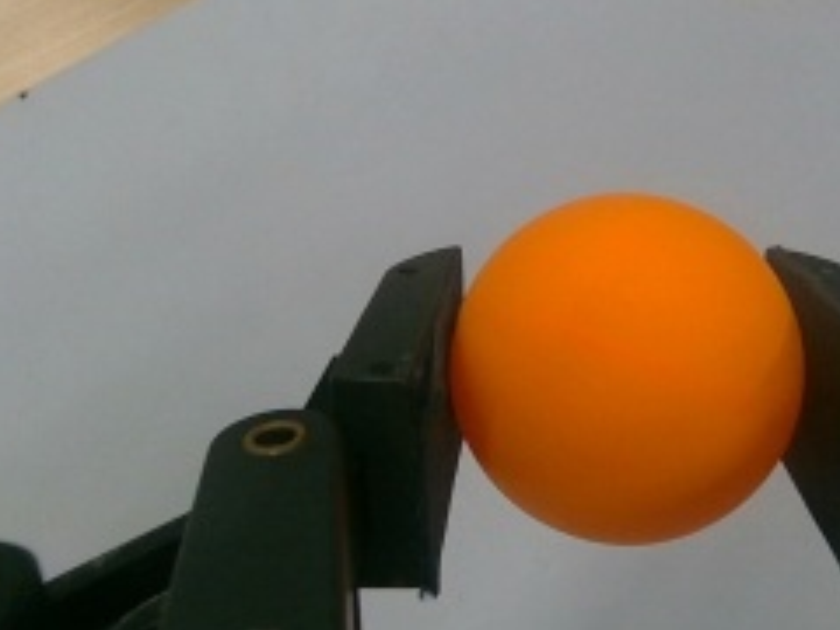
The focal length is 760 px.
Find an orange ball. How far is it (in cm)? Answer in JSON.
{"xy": [624, 372], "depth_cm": 8.1}
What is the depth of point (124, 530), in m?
0.209
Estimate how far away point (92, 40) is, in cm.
32.3
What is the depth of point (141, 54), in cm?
29.3
